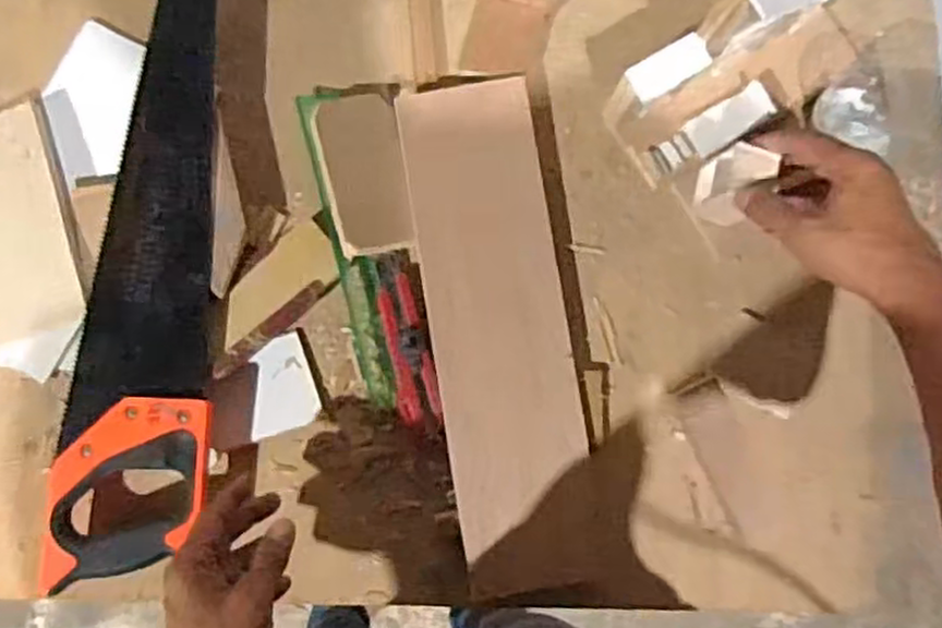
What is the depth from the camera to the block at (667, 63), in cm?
56.6
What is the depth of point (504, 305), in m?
0.585
